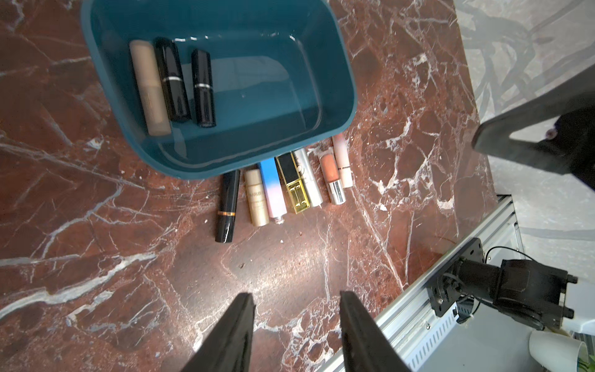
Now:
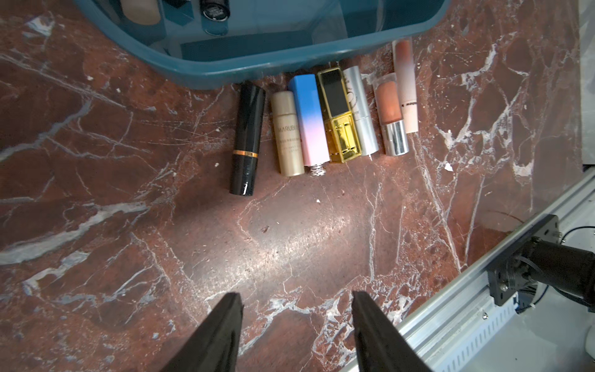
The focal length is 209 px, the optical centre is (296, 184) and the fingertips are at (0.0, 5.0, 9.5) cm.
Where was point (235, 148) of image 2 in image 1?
[219, 209]
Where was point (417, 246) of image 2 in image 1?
[363, 271]
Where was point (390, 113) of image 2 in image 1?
[331, 175]
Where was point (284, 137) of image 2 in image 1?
[254, 200]
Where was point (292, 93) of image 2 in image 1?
[258, 170]
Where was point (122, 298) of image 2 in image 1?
[134, 325]
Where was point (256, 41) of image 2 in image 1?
[234, 137]
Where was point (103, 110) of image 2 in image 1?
[130, 191]
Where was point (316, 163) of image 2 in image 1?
[277, 215]
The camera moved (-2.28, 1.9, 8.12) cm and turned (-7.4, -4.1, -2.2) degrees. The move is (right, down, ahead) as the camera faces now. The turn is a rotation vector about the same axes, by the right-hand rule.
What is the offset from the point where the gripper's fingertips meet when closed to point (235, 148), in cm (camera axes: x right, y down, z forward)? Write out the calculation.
In image 1: (219, 209)
Lens distortion: small, but non-square pixels can throw off triangulation
Depth by eye ≈ 15.9 cm
Right of the camera = (x - centre x) · depth / focal length = (235 - 296) · 15.9 / 209 = -4.6 cm
Down from the camera = (y - centre y) · depth / focal length = (148 - 184) · 15.9 / 209 = -2.7 cm
Offset = (right, down, depth) - fingertips = (-4.6, -2.7, 15.9) - (0.0, 5.0, 9.5) = (-4.6, -7.7, 6.4) cm
Between the fingers? no
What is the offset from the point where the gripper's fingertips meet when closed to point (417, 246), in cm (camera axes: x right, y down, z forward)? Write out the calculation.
In image 1: (363, 271)
Lens distortion: small
With the camera's turn undone = (363, 271) rotated by (7.4, 4.1, 2.2) degrees = (374, 245)
Parallax in x = 374 - 417 = -43 px
Pixels from centre = 374 - 296 = 78 px
Depth = (focal length · move right - pixels from centre · move ahead) / parallax = (209 · (-2.28) - 78 · 8.12) / (-43) = (-476.52 - 633.36) / (-43) = -1109.88 / (-43) = 25.8 cm
Right of the camera ≈ 15.0 cm
Down from the camera ≈ 7.2 cm
Offset = (right, down, depth) - fingertips = (15.0, 7.2, 25.8) - (0.0, 5.0, 9.5) = (15.0, 2.2, 16.3) cm
Between the fingers? no
